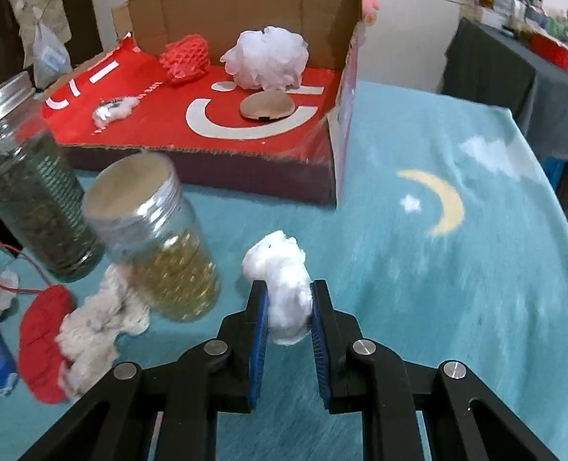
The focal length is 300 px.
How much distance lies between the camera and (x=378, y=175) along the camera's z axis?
0.212m

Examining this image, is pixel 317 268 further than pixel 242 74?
No

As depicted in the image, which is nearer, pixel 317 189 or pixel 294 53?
pixel 317 189

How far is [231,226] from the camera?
0.610ft

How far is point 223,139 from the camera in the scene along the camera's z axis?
245mm

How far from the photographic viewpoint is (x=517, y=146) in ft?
0.754

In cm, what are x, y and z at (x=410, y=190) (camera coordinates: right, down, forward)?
(9.2, -2.8, 20.0)

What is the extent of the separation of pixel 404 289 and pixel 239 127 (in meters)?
0.197

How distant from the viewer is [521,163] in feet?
0.704

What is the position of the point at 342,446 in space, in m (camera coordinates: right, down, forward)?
(0.025, 0.093, 0.101)

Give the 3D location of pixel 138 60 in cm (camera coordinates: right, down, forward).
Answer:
(-22.9, -26.2, 36.9)

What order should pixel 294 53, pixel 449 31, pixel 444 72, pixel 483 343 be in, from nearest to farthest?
pixel 483 343, pixel 294 53, pixel 449 31, pixel 444 72

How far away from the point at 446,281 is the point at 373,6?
112.6 centimetres

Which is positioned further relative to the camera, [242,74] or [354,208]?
[242,74]

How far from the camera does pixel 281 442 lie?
0.104 m

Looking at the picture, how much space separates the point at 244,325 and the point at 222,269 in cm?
7.8

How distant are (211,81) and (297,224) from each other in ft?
0.879

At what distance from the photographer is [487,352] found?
0.119 metres

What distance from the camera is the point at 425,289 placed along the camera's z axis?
0.149 m

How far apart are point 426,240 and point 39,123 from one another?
23.4 cm

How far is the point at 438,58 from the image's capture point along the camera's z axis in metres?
0.959

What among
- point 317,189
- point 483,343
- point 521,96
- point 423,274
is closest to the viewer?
point 483,343

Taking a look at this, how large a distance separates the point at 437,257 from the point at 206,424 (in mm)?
156
